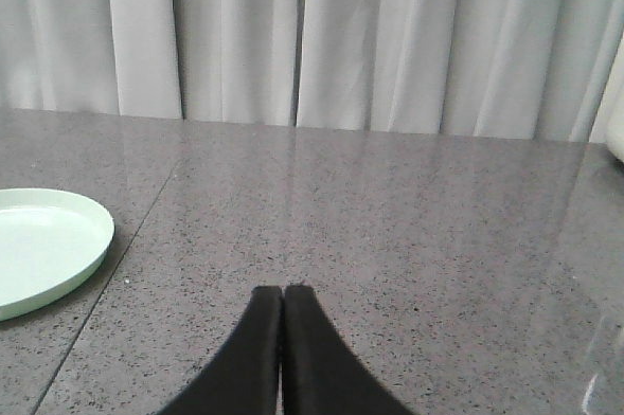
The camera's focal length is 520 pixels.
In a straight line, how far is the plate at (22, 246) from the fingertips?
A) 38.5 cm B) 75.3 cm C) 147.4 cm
A
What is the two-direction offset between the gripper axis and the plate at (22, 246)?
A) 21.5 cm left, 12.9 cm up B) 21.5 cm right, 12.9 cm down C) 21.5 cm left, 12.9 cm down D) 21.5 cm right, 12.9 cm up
C
